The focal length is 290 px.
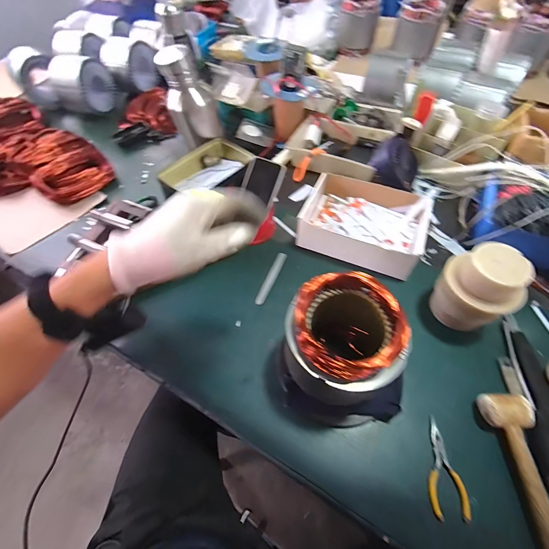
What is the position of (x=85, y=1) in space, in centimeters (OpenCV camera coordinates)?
(-78.0, -112.5, 119.3)

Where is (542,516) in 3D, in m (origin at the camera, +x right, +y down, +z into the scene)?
(0.338, 0.305, 0.364)

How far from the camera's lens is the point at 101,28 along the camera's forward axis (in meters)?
1.103

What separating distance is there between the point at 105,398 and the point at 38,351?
3.668 feet

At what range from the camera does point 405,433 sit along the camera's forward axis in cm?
44.3

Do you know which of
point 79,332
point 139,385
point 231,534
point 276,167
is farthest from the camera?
point 139,385

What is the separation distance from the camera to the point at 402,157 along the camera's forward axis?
2.303 ft

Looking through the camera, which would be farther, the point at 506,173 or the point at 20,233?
the point at 20,233

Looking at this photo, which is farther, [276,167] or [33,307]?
[276,167]

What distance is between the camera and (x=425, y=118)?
70.4 centimetres

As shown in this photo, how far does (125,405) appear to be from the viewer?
4.014 feet

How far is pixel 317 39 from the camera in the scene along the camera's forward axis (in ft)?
3.975

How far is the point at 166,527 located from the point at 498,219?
0.790 metres

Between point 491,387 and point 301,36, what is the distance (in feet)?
4.631

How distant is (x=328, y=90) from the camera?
3.046 ft

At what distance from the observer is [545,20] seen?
0.939 m

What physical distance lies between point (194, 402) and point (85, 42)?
1.269 metres

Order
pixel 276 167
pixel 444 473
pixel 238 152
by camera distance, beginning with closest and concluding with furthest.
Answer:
pixel 444 473 < pixel 276 167 < pixel 238 152

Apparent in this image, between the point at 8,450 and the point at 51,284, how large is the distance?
51.67 inches

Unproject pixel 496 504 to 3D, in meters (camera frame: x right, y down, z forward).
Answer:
(0.295, 0.305, 0.384)

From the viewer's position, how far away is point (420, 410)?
0.461m

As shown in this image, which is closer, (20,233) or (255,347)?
(255,347)

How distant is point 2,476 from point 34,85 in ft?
4.562
